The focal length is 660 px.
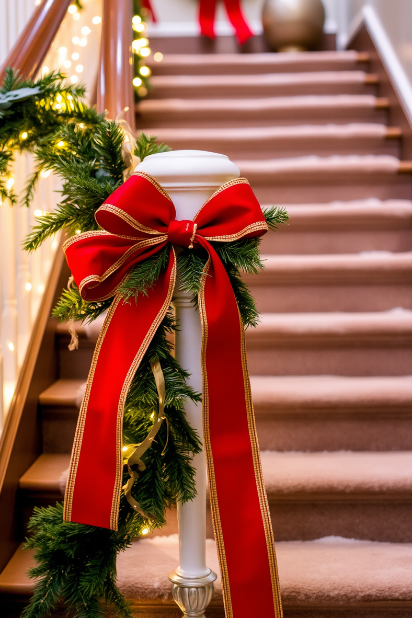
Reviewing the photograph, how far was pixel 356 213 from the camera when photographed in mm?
2217

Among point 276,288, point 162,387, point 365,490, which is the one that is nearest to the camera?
point 162,387

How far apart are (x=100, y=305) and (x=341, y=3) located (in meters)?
3.72

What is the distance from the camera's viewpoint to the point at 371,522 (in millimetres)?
1526

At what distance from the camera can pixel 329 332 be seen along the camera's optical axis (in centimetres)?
185

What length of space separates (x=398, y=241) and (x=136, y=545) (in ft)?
4.46

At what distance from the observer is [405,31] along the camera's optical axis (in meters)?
2.64

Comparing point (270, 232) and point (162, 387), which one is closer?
point (162, 387)

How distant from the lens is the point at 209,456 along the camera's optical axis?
3.00ft

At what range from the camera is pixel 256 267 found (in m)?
0.96

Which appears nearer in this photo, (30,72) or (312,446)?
(30,72)

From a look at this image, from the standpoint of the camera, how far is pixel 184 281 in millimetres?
884

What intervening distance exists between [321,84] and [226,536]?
261 cm

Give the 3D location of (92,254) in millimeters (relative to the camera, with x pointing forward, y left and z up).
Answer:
(862, 150, 72)

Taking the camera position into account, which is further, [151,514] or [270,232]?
[270,232]

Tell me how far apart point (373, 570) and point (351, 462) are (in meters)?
0.29

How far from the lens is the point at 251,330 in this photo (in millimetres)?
1845

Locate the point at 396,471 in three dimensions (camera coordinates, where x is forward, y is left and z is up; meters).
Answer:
(1.52, -0.43, -0.37)

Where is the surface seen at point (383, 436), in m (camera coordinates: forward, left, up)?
(1.71, -0.45, -0.33)

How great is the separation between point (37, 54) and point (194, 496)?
0.87m

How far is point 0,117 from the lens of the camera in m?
1.06

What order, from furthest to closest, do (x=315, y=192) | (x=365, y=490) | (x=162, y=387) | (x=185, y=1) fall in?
(x=185, y=1), (x=315, y=192), (x=365, y=490), (x=162, y=387)

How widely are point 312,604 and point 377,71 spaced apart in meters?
2.51
